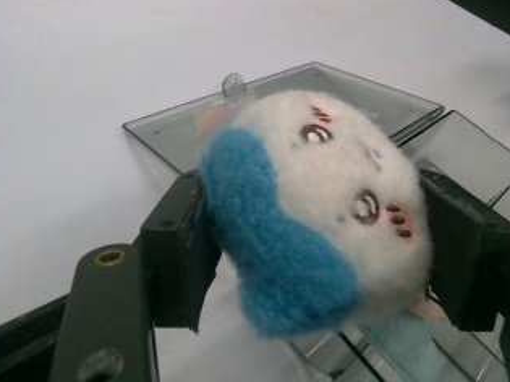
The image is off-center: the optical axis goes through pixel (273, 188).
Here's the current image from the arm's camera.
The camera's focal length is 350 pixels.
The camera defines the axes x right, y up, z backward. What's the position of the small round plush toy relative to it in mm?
(8, -2, -69)
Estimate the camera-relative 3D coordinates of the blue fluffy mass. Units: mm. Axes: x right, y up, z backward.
(5, -21, -71)
